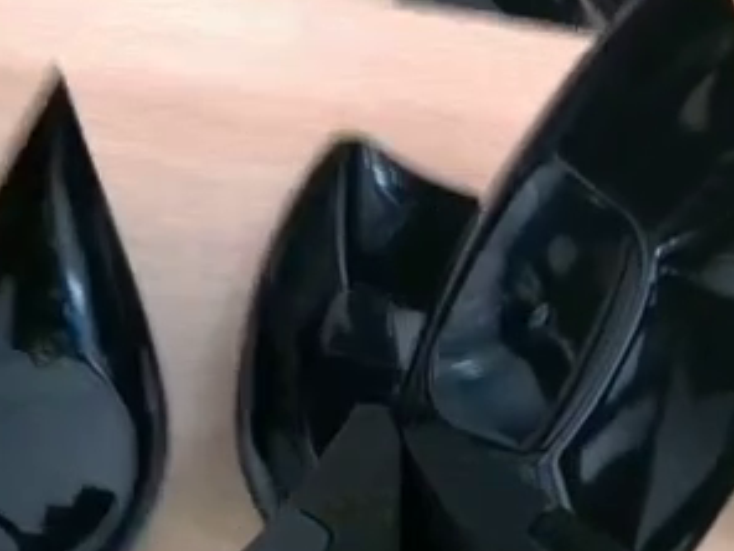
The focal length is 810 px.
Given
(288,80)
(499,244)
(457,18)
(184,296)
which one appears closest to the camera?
(499,244)

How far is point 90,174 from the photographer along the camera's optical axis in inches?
5.98

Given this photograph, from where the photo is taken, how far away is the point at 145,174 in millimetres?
170

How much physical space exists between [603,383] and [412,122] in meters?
0.106

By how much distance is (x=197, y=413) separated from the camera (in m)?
0.160

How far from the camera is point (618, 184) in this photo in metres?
0.110

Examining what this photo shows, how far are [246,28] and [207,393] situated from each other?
0.088m

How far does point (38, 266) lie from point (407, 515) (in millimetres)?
92

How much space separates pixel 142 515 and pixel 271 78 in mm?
103

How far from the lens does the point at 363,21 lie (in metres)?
0.206

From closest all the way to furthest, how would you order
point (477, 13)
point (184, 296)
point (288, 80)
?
point (184, 296), point (288, 80), point (477, 13)

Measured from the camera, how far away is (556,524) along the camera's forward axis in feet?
0.235

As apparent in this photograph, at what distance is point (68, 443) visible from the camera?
0.138 metres

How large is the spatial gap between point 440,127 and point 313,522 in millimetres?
146

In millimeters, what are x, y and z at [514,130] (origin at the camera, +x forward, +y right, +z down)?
(211, 38, -37)

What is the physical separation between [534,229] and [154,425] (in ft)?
0.265

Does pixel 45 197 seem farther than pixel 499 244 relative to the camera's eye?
Yes

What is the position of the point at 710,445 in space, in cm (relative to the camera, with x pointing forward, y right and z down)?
(11.7, 4.9, 2.4)

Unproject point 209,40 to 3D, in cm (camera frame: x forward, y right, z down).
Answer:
(18.7, -3.7, -5.4)

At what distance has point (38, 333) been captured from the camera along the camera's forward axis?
0.140 m

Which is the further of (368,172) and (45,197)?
(368,172)

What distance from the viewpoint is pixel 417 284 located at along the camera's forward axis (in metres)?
0.168

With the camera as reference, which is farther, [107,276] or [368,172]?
[368,172]
